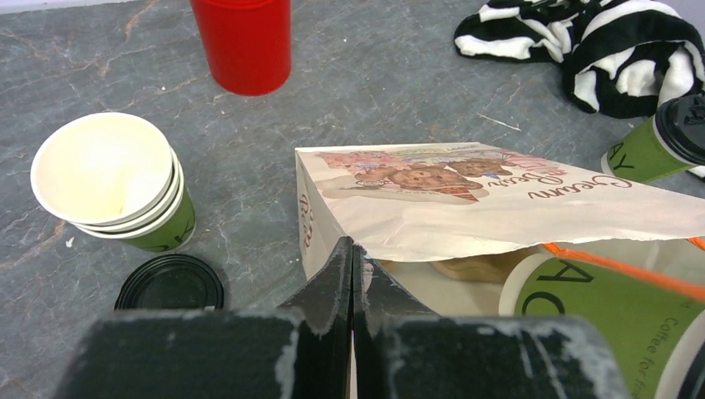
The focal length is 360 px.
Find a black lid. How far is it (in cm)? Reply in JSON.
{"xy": [175, 283], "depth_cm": 35.1}
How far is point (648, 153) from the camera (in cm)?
44.6
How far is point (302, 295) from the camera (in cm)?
8.8
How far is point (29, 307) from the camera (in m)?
0.336
